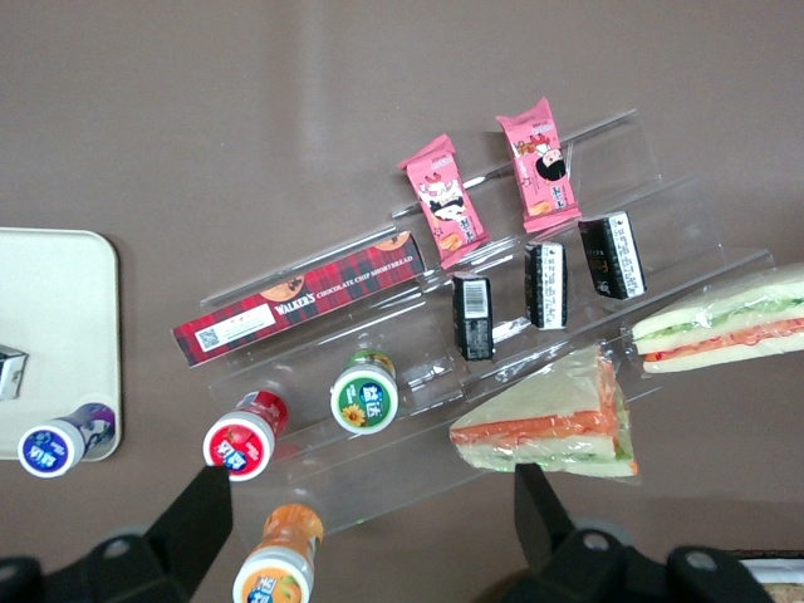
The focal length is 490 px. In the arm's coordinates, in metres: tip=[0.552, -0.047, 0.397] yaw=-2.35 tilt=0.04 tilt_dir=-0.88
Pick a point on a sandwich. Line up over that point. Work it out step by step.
Sandwich: pixel (726, 331)
Where the gripper would land: (399, 318)
Error right in the picture: about 0.249 m
Error up in the picture: about 0.008 m (measured parallel to the ground, though from here the point appears below the landing spot)
Picture right, in the arm's axes = (cos(yaw), sin(yaw)) = (cos(-2.35), sin(-2.35)) = (-0.703, -0.711)
Picture up, in the arm's axes = (-sin(yaw), cos(yaw)) = (0.711, -0.703)
Move = error right * picture right + error up * picture up = 0.249 * (-0.703, -0.711) + 0.008 * (0.711, -0.703) = (-0.169, -0.183) m
Target = tip + move = (0.552, -0.047) + (-0.169, -0.183) = (0.383, -0.230) m
Distance to move = sqrt((-0.169)^2 + (-0.183)^2) = 0.249 m
Lined up already (within 0.02 m)? 0.249 >= 0.02, so no
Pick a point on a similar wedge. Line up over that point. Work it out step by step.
Similar wedge: pixel (549, 427)
Where the gripper would land: (399, 318)
Error right in the picture: about 0.110 m
Error up in the picture: about -0.056 m
Picture right, in the arm's axes = (cos(yaw), sin(yaw)) = (cos(-2.35), sin(-2.35)) = (-0.703, -0.711)
Picture up, in the arm's axes = (-sin(yaw), cos(yaw)) = (0.711, -0.703)
Move = error right * picture right + error up * picture up = 0.110 * (-0.703, -0.711) + (-0.056) * (0.711, -0.703) = (-0.117, -0.039) m
Target = tip + move = (0.552, -0.047) + (-0.117, -0.039) = (0.435, -0.086) m
Distance to move = sqrt((-0.117)^2 + (-0.039)^2) = 0.123 m
Lined up already (within 0.02 m)? 0.123 >= 0.02, so no
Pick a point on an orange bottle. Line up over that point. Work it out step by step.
Orange bottle: pixel (278, 573)
Where the gripper would land: (399, 318)
Error right in the picture: about -0.088 m
Error up in the picture: about -0.163 m
Picture right, in the arm's axes = (cos(yaw), sin(yaw)) = (cos(-2.35), sin(-2.35)) = (-0.703, -0.711)
Picture up, in the arm's axes = (-sin(yaw), cos(yaw)) = (0.711, -0.703)
Move = error right * picture right + error up * picture up = -0.088 * (-0.703, -0.711) + (-0.163) * (0.711, -0.703) = (-0.054, 0.177) m
Target = tip + move = (0.552, -0.047) + (-0.054, 0.177) = (0.498, 0.130) m
Distance to move = sqrt((-0.054)^2 + 0.177^2) = 0.185 m
Lined up already (within 0.02 m)? 0.185 >= 0.02, so no
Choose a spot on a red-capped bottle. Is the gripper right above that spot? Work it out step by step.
Red-capped bottle: pixel (241, 441)
Where the gripper would land: (399, 318)
Error right in the picture: about -0.126 m
Error up in the picture: about -0.080 m
Picture right, in the arm's axes = (cos(yaw), sin(yaw)) = (cos(-2.35), sin(-2.35)) = (-0.703, -0.711)
Picture up, in the arm's axes = (-sin(yaw), cos(yaw)) = (0.711, -0.703)
Move = error right * picture right + error up * picture up = -0.126 * (-0.703, -0.711) + (-0.080) * (0.711, -0.703) = (0.032, 0.146) m
Target = tip + move = (0.552, -0.047) + (0.032, 0.146) = (0.584, 0.099) m
Distance to move = sqrt(0.032^2 + 0.146^2) = 0.149 m
Lined up (within 0.02 m)? 0.149 >= 0.02, so no
